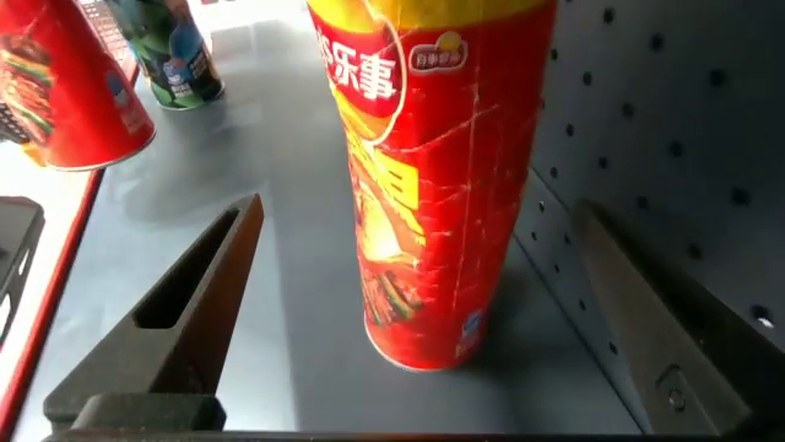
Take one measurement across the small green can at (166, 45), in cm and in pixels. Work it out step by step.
True size ≈ 5.9 cm
Edge pixels: (138, 61), (198, 29)
Size in pixels = √((198 − 138)² + (61 − 29)²) = 68 px
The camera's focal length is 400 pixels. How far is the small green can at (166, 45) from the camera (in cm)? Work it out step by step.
Distance from the camera = focal length × true size / size in pixels = 400 × 5.9 / 68 = 34.7 cm
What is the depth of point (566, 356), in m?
0.222
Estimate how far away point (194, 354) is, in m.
0.079
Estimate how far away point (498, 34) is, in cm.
8.2
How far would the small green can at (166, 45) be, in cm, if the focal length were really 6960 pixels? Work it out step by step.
Distance from the camera = focal length × true size / size in pixels = 6960 × 5.9 / 68 = 603.9 cm
